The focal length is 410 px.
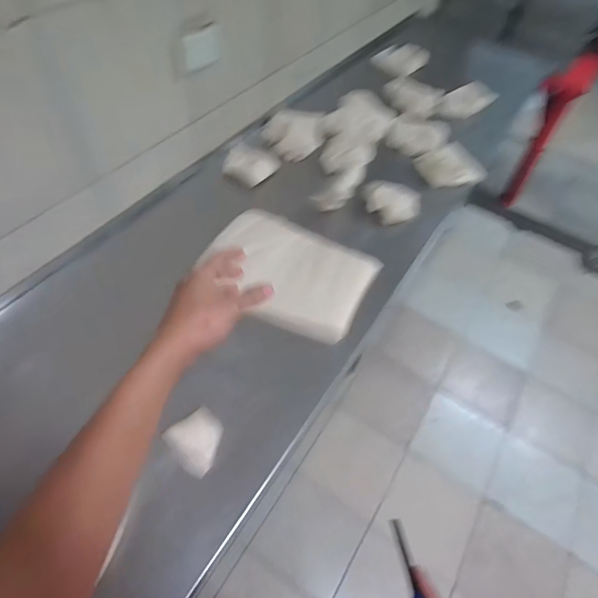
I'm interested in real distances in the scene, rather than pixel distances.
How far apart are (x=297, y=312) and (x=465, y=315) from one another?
56.33 inches

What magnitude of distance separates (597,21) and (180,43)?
2.21 meters

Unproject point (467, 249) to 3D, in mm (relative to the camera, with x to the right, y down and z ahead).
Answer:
(805, -237, 1964)

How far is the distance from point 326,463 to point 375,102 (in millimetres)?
1200

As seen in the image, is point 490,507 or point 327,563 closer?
point 327,563

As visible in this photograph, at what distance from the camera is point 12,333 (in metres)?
0.75

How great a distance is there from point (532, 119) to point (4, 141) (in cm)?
234.6

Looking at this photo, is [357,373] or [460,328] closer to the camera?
[357,373]

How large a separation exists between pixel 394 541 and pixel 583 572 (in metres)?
0.57

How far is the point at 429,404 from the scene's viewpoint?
1623mm

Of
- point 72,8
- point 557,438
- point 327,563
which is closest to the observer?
point 72,8

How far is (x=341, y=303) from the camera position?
0.85 meters

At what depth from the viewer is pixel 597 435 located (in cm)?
181.6

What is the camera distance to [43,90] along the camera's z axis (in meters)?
0.68

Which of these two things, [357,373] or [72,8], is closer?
[72,8]

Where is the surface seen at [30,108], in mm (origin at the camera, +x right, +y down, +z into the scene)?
(-447, -318, 685)

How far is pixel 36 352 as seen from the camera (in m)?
0.77

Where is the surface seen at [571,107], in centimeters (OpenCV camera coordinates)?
(144.0, -101.4, 217.1)

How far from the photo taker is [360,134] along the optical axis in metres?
1.14

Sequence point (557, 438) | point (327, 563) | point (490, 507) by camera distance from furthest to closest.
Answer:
point (557, 438), point (490, 507), point (327, 563)

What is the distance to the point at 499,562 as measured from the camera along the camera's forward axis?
4.243 feet

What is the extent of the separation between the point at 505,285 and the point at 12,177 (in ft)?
6.33

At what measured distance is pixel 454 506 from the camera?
1465 mm
